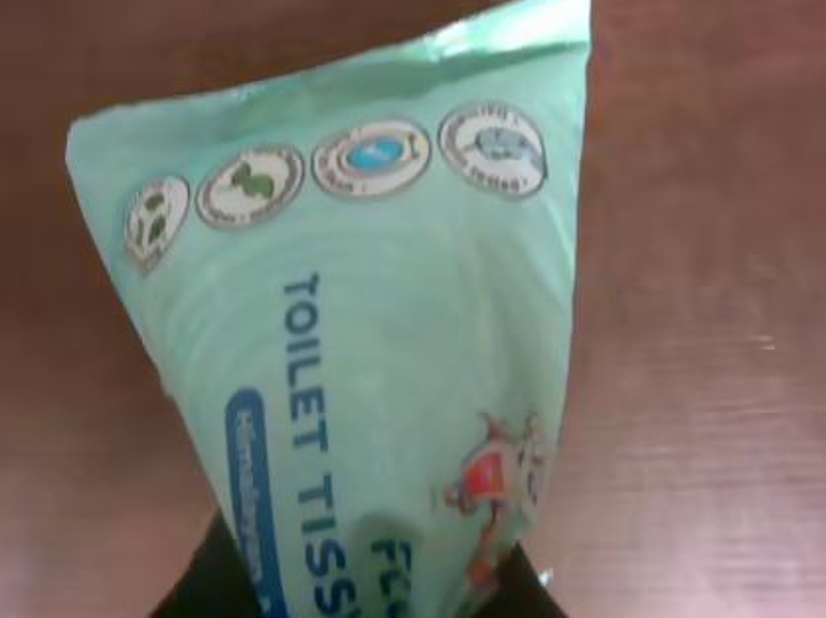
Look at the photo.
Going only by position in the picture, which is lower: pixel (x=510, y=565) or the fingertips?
pixel (x=510, y=565)
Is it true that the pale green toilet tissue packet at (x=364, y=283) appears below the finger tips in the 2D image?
no
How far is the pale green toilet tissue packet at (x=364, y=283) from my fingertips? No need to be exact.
roughly 4 cm
